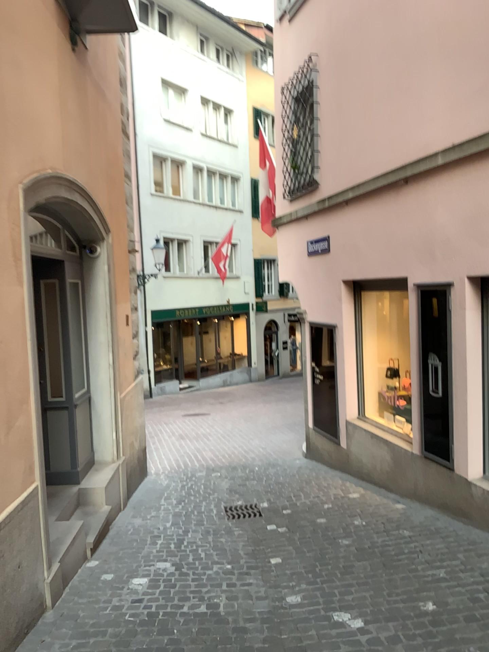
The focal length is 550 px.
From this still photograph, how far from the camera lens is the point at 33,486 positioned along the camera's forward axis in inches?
127

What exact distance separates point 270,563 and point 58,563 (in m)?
1.51

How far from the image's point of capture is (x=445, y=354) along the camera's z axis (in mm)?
4793

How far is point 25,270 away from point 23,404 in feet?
2.59

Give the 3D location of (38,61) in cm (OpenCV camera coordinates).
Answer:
(-142, -180, 373)

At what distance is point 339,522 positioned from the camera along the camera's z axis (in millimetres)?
4895

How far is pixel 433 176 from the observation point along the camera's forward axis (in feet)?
15.7

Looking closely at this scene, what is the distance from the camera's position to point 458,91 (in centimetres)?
448

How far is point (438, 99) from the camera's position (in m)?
4.68

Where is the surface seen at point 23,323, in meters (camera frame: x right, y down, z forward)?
(-1.31, 0.00, 3.21)

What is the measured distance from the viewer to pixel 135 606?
11.3ft

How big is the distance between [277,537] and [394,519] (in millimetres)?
1088

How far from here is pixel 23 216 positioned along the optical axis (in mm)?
3201

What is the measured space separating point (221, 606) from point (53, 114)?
3596 millimetres

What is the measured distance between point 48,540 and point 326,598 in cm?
185

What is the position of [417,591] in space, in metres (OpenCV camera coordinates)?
(1.09, 1.70, 3.47)

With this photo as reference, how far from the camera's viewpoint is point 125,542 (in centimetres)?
453
